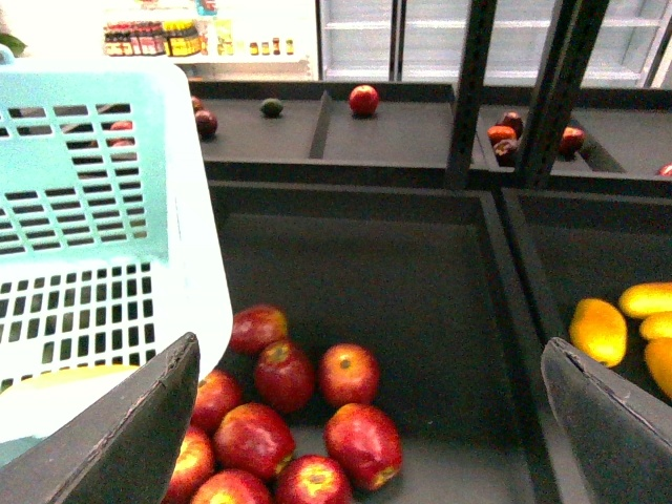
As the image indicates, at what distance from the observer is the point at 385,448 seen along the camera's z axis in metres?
0.457

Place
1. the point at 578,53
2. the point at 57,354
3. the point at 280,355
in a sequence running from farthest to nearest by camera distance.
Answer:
1. the point at 578,53
2. the point at 280,355
3. the point at 57,354

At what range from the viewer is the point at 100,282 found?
0.400m

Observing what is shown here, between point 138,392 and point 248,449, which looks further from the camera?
point 248,449

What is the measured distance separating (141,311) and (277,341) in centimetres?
19.2

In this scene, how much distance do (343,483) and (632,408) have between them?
418mm

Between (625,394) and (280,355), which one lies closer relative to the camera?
(625,394)

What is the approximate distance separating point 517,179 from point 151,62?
2.499ft

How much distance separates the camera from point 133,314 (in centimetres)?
38.7

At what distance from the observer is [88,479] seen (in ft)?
0.203

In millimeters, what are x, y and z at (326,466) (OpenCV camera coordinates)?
(-11, 221, 438)

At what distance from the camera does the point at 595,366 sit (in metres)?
0.085

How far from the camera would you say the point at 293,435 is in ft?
1.654

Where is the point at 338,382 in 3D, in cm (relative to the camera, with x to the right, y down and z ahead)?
(0.3, 15.9, 52.8)

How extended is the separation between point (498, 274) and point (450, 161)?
0.267 metres

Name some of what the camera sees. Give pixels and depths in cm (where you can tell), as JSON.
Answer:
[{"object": "bin", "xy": [419, 273]}, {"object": "divider", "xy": [509, 285], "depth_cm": 67.9}]

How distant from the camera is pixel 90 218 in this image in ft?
1.238

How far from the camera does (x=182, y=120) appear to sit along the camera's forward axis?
26.5 cm
